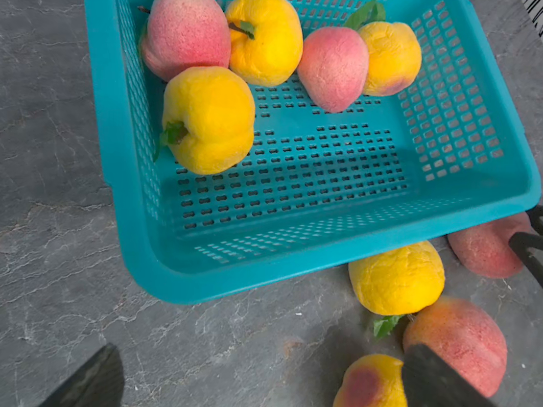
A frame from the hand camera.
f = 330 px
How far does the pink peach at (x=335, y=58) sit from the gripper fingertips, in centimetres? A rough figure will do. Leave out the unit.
26
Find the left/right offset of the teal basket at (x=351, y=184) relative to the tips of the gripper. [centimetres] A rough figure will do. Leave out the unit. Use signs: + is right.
+9
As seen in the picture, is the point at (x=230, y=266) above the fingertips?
yes
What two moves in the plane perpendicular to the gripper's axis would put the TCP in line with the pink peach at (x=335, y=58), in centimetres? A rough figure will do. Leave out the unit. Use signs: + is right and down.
(+7, -4)
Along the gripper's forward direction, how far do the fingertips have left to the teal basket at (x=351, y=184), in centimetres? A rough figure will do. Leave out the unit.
24
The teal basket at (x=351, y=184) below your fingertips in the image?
no
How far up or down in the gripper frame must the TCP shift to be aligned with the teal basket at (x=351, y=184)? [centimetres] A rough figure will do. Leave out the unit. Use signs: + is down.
+8
